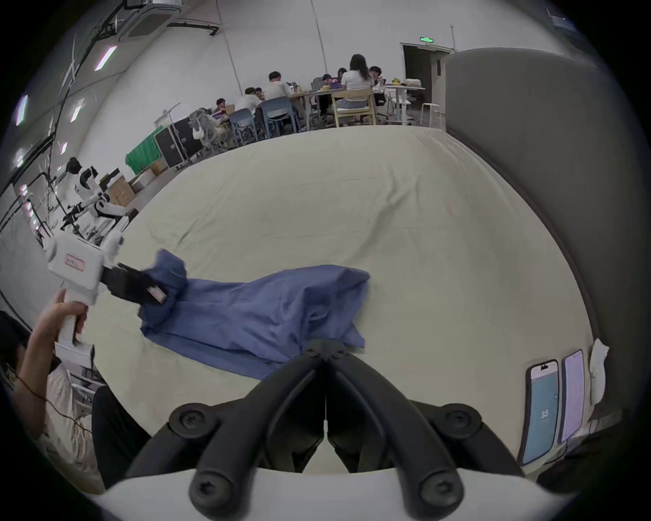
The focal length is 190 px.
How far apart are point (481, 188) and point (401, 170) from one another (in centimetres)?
25.2

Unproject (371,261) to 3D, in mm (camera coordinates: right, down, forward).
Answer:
(79, 0, 321)

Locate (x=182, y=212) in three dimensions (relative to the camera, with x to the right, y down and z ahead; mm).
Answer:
(-576, -197, 625)

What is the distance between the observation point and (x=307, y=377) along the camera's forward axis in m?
0.08

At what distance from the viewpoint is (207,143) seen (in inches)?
112.15

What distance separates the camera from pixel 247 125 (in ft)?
8.82

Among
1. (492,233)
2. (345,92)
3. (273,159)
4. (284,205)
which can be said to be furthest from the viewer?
(345,92)

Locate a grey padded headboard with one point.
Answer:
(527, 176)

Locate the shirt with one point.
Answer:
(264, 309)

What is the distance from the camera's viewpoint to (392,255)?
0.32 meters

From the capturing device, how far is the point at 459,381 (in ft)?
0.57

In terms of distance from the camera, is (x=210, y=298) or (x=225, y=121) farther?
(x=225, y=121)

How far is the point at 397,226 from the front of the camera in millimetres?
366

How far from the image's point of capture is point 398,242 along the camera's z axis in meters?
0.34

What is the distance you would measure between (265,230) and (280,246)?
7.3 centimetres

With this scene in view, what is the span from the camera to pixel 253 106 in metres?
2.52

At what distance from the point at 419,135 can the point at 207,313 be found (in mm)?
1117

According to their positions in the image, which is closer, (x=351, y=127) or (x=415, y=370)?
(x=415, y=370)

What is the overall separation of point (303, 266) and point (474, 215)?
40.1 cm
